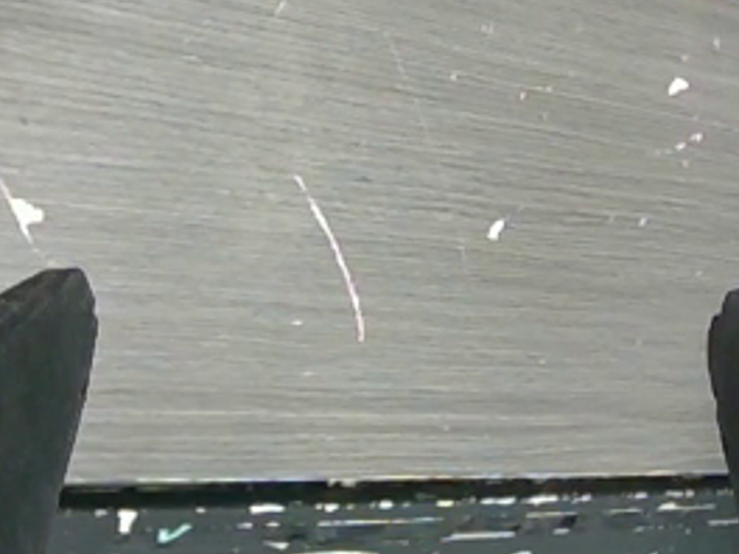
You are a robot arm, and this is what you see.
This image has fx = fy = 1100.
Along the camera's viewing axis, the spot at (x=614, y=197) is 48.2 centimeters out.
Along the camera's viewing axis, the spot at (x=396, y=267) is 44.3 centimeters out.
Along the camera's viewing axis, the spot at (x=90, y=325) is 15.6 centimeters out.
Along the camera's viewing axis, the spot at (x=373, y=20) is 40.0 centimeters out.
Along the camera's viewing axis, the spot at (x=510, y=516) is 51.9 centimeters out.
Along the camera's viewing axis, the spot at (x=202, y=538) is 44.6 centimeters out.
